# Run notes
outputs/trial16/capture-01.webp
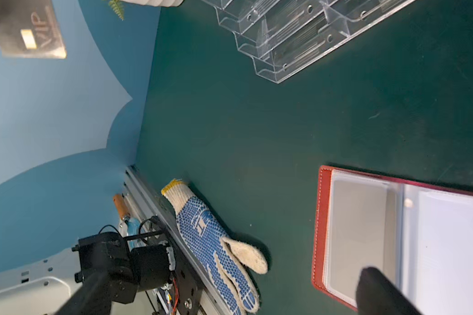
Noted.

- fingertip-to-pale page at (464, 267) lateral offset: right: 0.147 metres
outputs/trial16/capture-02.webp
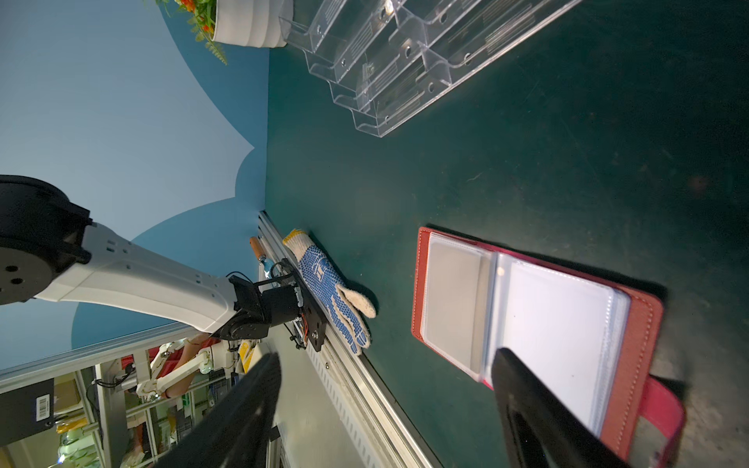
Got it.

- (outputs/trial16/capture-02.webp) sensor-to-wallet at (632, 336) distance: 0.134 metres
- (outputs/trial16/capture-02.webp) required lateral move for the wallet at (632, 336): right
